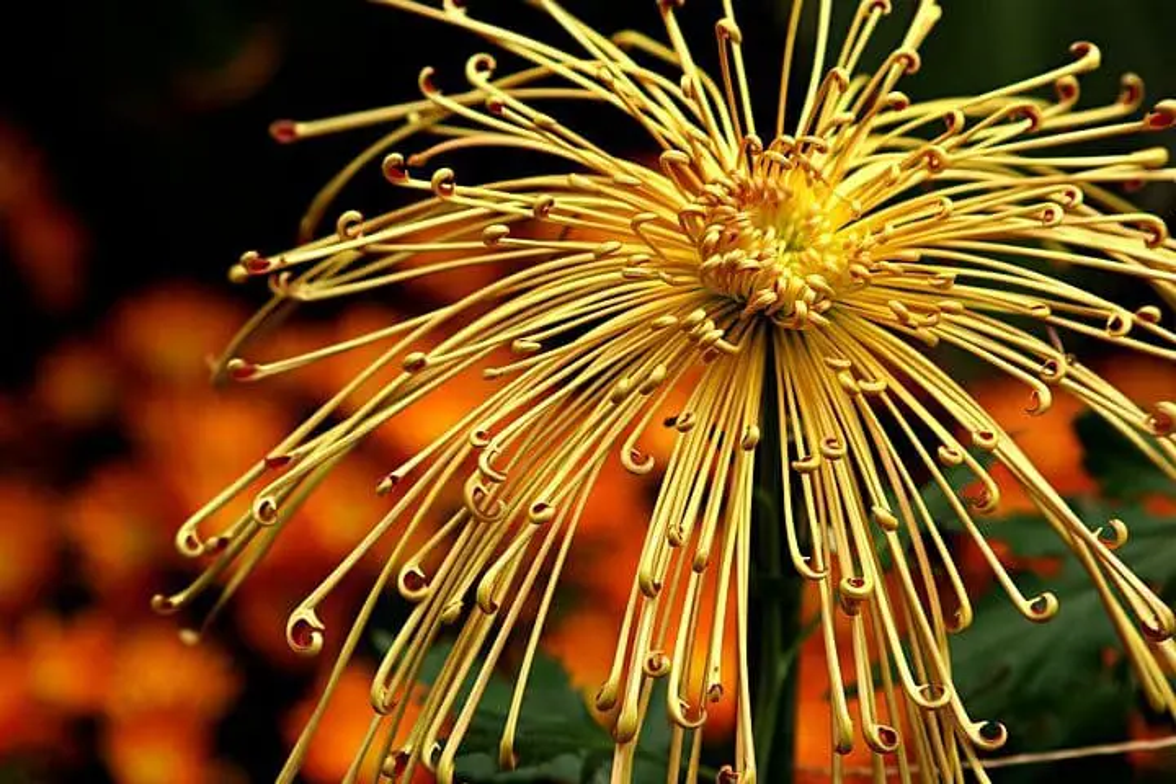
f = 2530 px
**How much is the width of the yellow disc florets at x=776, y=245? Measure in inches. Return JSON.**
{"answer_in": 1.1}

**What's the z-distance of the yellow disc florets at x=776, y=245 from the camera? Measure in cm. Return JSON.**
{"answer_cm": 39.0}

